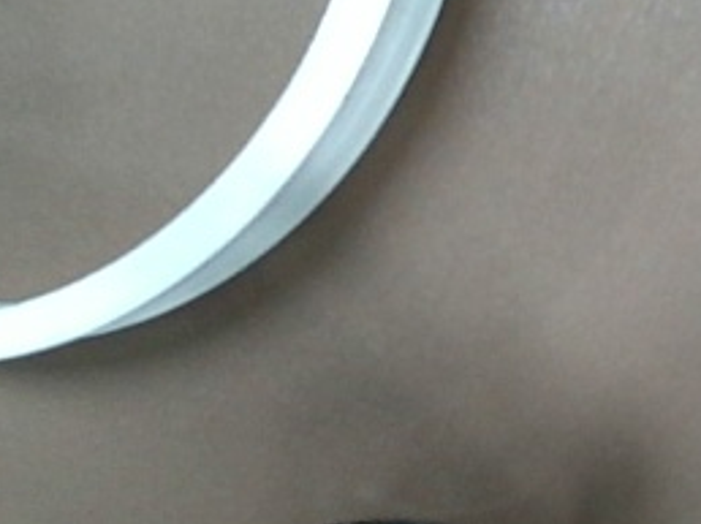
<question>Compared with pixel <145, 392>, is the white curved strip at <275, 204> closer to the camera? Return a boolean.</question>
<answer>True</answer>
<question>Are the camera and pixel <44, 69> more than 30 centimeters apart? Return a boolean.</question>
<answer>False</answer>
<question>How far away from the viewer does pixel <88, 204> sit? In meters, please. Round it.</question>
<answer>0.17 meters.</answer>
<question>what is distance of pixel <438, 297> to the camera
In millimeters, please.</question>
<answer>155 millimeters.</answer>
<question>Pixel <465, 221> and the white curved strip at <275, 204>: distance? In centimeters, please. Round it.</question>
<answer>3 centimeters.</answer>
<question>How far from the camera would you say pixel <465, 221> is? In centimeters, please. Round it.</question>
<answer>15 centimeters.</answer>
